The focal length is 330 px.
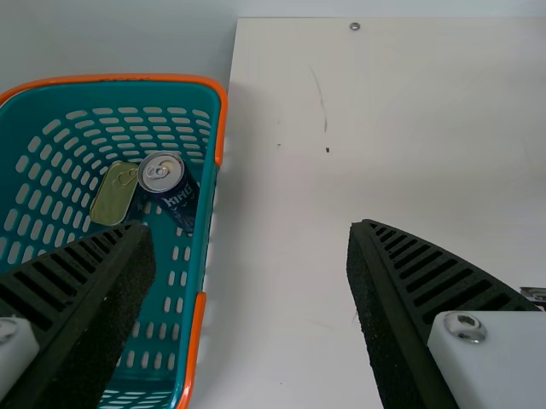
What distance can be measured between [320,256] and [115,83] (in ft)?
1.04

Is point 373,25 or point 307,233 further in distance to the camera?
point 373,25

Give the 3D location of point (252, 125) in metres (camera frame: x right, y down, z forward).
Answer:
(-0.025, -0.092, 0.414)

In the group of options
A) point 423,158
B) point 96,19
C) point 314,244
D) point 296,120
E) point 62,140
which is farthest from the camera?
point 96,19

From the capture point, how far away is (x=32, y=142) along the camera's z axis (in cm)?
40.6

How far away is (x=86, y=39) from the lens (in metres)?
0.53

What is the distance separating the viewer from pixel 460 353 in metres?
0.06

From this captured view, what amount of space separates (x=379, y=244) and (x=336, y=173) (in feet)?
0.94

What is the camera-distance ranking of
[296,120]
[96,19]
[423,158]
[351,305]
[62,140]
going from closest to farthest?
1. [351,305]
2. [423,158]
3. [296,120]
4. [62,140]
5. [96,19]

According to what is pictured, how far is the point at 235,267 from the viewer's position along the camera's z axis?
1.143ft

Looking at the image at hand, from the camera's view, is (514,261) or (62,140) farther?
(62,140)

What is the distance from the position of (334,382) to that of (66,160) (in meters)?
0.44

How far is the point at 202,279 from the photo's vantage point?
306 millimetres

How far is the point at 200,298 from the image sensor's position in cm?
27.0

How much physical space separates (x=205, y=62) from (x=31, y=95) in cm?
26.7

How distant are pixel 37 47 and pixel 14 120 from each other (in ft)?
0.72

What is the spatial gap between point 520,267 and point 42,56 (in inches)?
28.47

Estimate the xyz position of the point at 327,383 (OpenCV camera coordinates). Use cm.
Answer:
(5.0, 16.8, 30.3)

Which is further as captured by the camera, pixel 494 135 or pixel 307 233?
pixel 494 135

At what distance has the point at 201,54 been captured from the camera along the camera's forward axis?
1.803 ft

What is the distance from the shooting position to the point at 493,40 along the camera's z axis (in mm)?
448

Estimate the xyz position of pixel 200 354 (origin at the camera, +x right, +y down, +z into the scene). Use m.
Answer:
(-0.069, 0.149, 0.317)

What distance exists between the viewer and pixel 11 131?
37.8 cm
